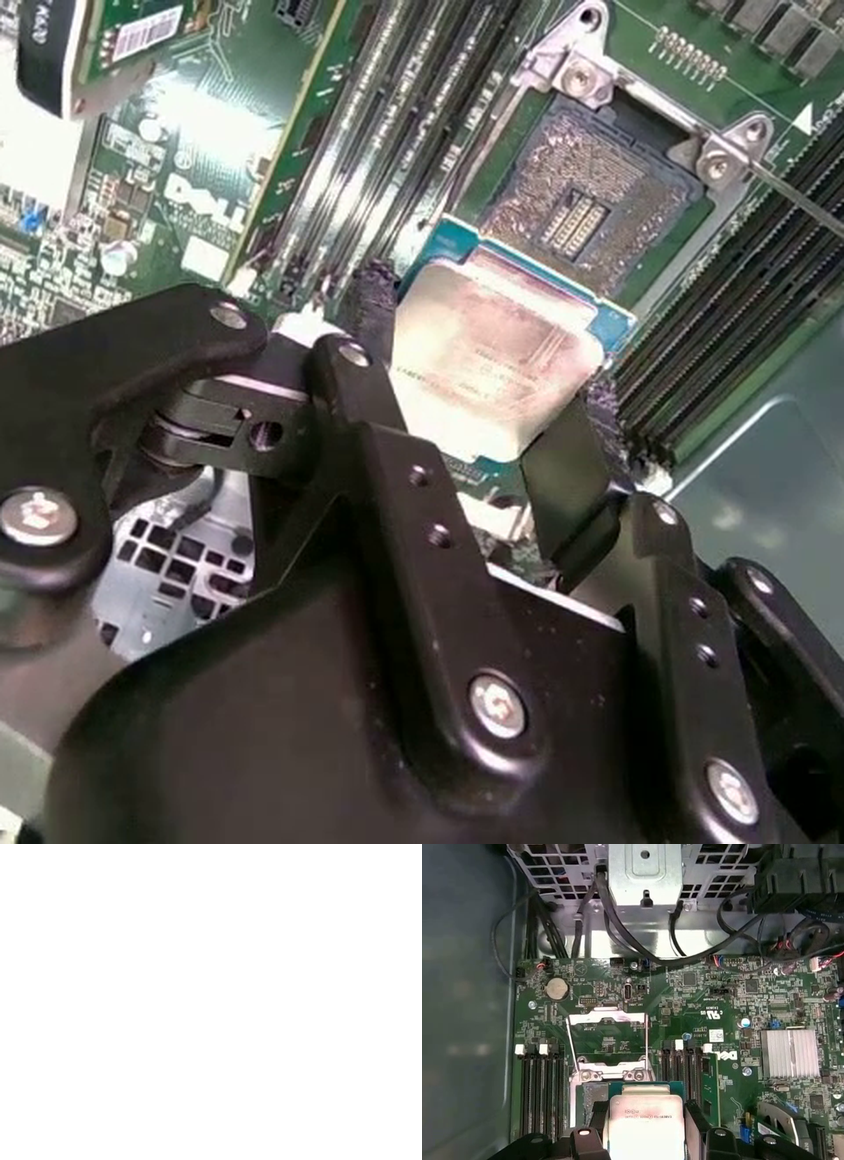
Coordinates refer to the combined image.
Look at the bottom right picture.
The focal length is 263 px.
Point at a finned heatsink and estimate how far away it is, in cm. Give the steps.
Location: (783, 1053)
Edge pixels: (762, 1054), (817, 1053)
Span in the image = sqrt((817 - 762)**2 + (1054 - 1053)**2) = 55 px
True span ~ 4.7 cm
Depth = focal length * true span / span in the image = 263 * 4.7 / 55 = 22.5 cm
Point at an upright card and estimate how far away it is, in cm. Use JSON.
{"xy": [709, 1083], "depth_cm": 21.1}
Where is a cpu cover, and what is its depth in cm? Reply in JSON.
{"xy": [606, 1016], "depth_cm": 23.8}
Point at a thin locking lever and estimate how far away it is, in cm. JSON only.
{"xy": [572, 1047], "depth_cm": 22.9}
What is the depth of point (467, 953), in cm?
17.7
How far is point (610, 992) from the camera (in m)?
0.243
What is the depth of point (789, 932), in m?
0.241
